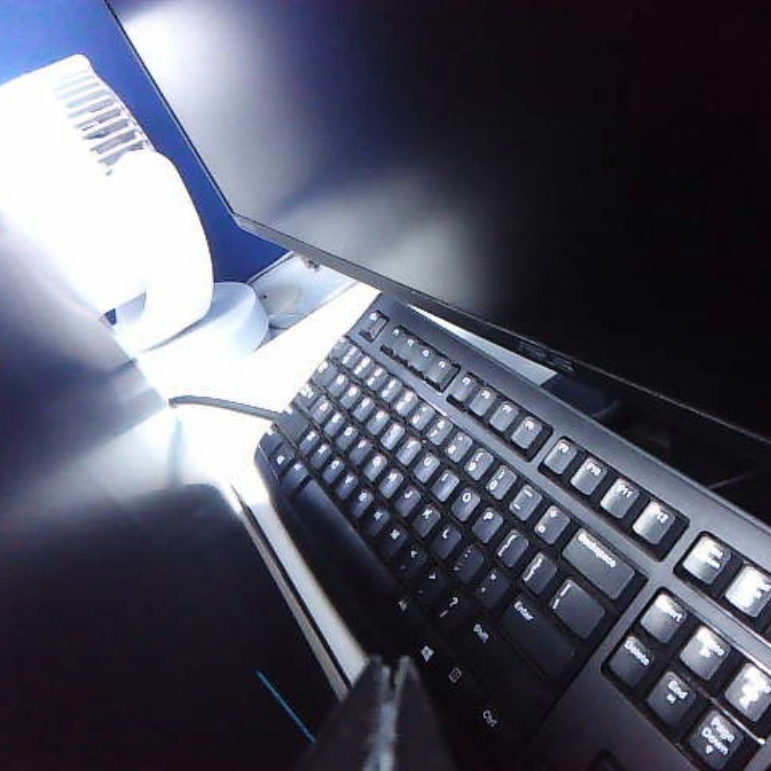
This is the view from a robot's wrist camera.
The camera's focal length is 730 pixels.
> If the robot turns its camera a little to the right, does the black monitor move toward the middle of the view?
yes
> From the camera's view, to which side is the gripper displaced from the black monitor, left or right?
left
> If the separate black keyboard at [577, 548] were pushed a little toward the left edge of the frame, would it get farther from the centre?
no
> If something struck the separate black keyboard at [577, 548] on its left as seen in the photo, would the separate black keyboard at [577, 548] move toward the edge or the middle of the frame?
the edge
